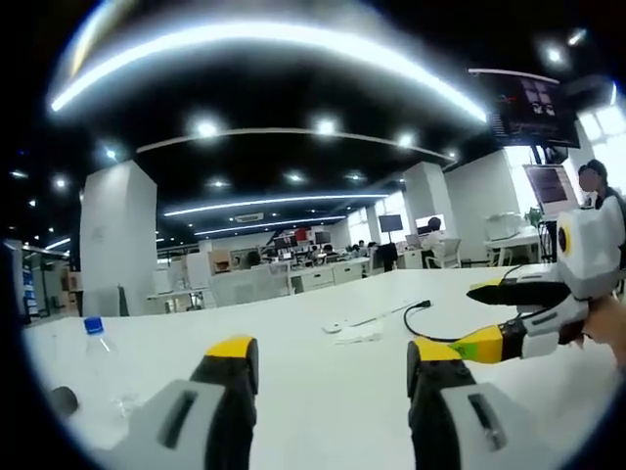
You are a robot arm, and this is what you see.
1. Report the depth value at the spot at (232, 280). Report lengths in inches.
39.4 inches.
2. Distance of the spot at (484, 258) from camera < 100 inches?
Nope.
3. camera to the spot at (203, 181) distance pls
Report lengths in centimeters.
360.2 centimeters.
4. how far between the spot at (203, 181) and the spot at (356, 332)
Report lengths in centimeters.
440.8 centimeters.
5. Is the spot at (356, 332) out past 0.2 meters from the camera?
Yep.
